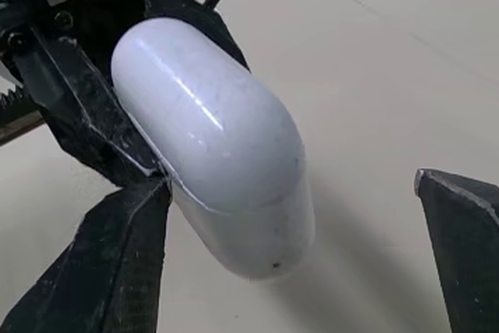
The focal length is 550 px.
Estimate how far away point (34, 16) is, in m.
0.151
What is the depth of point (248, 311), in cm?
27.1
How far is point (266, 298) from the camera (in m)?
0.274
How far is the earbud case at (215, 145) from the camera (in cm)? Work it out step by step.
Actual size ≈ 2.2 cm
Endpoints: (169, 172), (284, 108)
Apparent size = √((284 - 169)² + (172 - 108)²) = 132 px
Depth = focal length × actual size / apparent size = 550 × 2.2 / 132 = 9.2 cm
